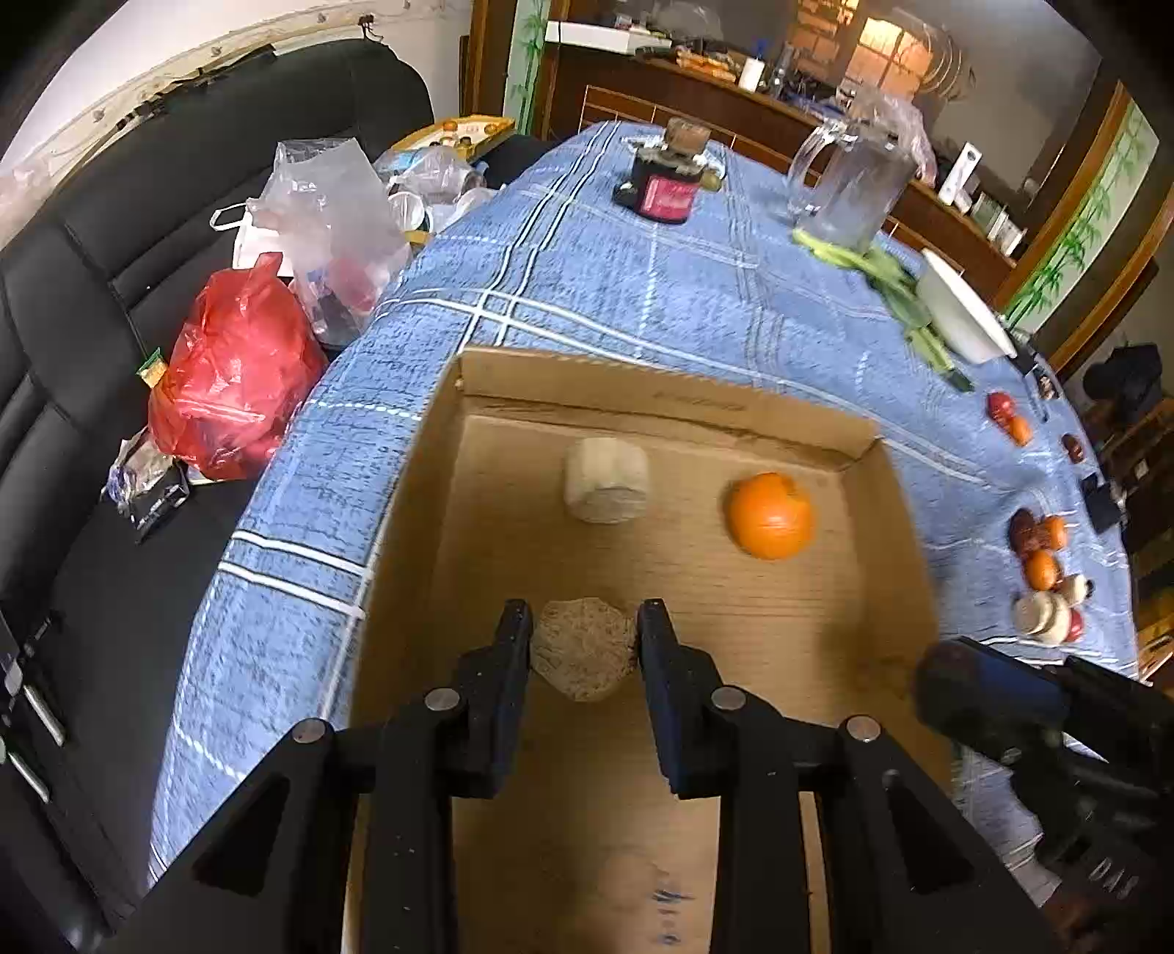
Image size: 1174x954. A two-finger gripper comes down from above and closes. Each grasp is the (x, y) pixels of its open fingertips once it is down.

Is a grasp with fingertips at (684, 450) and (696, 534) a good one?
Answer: No

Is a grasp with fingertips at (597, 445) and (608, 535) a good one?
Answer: Yes

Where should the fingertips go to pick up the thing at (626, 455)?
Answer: [[583, 561], [603, 429]]

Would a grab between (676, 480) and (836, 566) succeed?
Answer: Yes

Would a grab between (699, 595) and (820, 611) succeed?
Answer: No

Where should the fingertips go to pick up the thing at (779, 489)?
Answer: [[721, 470], [803, 580]]

